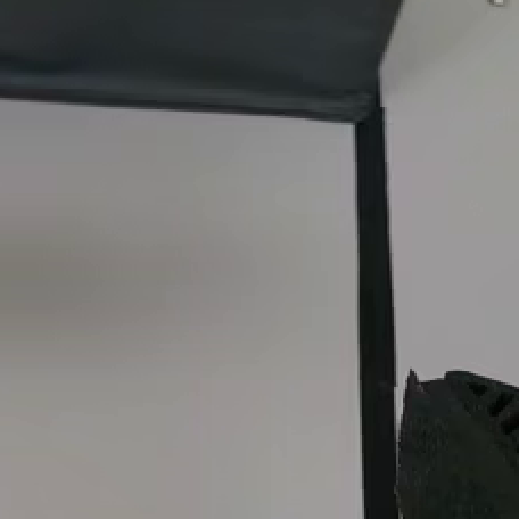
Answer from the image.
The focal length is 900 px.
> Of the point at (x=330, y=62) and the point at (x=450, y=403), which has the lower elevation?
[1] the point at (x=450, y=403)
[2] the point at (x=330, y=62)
[2]
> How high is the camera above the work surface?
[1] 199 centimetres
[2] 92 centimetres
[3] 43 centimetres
[3]
